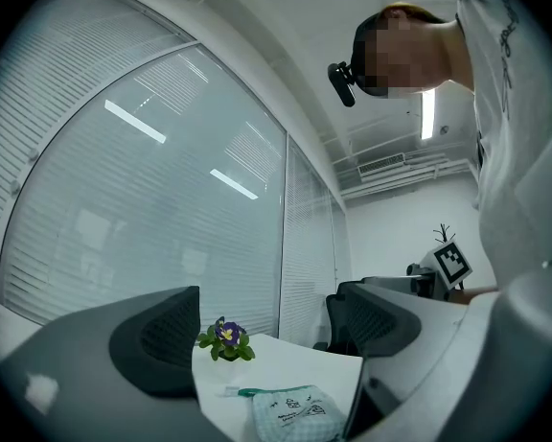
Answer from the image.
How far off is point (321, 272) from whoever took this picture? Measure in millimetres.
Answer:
About 1265 millimetres
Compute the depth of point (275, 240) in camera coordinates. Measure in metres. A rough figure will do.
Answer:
About 0.83 metres
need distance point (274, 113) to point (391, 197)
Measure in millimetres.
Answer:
About 2846 millimetres
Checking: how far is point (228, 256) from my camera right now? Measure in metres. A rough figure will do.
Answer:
About 0.57 metres
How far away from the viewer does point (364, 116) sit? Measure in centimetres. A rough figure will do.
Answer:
About 180 centimetres
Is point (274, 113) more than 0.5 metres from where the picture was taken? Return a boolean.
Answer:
True
